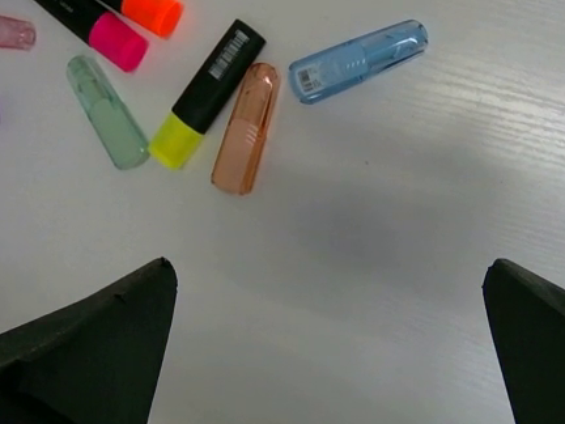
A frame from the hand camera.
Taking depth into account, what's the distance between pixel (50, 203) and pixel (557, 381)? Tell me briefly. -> Roughly 0.378 m.
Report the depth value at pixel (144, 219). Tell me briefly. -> I'd estimate 0.373 m.
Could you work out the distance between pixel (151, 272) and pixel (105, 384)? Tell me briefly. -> approx 0.033 m
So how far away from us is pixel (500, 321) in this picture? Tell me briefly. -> Roughly 0.131 m from the viewpoint.
